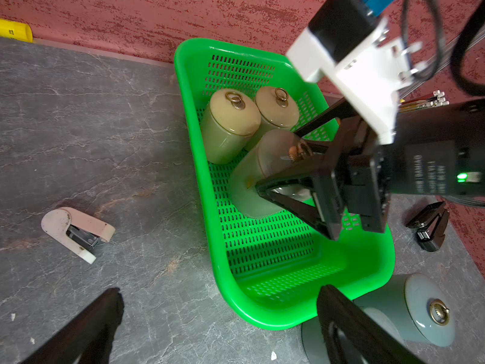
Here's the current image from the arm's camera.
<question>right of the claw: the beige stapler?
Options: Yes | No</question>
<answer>No</answer>
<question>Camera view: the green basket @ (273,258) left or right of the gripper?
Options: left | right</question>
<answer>right</answer>
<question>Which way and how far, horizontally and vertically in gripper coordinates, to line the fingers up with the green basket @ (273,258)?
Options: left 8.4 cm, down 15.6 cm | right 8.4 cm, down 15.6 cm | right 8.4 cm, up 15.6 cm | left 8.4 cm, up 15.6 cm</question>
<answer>right 8.4 cm, down 15.6 cm</answer>
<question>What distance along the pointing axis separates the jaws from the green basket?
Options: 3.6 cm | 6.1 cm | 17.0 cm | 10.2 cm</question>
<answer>17.0 cm</answer>
